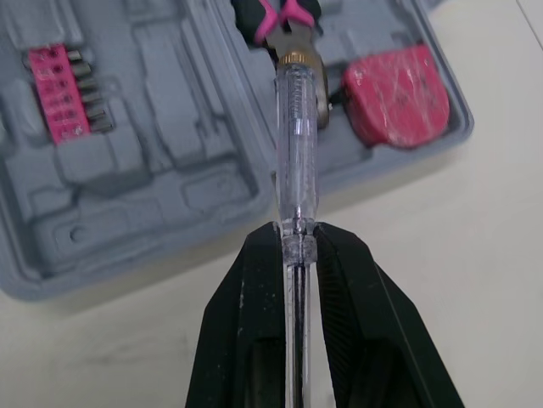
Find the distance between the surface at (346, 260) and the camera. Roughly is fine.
~0.07 m.

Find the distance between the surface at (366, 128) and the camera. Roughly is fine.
~0.18 m.

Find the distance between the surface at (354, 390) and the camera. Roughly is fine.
~0.06 m.

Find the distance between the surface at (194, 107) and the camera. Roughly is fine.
~0.16 m.

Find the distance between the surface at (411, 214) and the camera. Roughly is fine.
~0.19 m.

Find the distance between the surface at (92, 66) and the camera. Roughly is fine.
~0.16 m.

